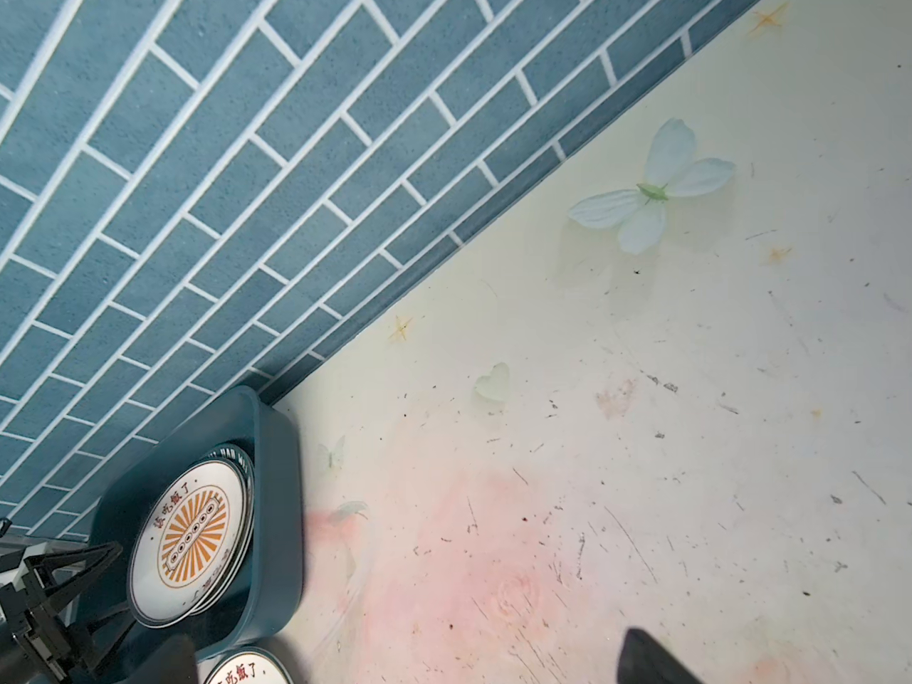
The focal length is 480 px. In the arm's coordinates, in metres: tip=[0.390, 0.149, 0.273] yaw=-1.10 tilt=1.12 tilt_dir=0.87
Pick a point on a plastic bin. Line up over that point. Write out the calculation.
Plastic bin: pixel (256, 607)
Where the gripper would land: (690, 664)
Offset right in the image ≈ -0.308 m
Offset up in the image ≈ 0.043 m
Image right, in the arm's axes = (cos(yaw), sin(yaw)) = (cos(-1.10), sin(-1.10)) = (0.454, -0.891)
Image up, in the arm's axes = (-sin(yaw), cos(yaw)) = (0.891, 0.454)
Move = offset right × image right + offset up × image up = -0.308 × (0.454, -0.891) + 0.043 × (0.891, 0.454) = (-0.102, 0.294) m
Target = tip + move = (0.390, 0.149) + (-0.102, 0.294) = (0.288, 0.443) m
Distance to move = √((-0.102)² + 0.294²) = 0.311 m
Already lined up (within 0.02 m)? 0.311 ≥ 0.02, so no
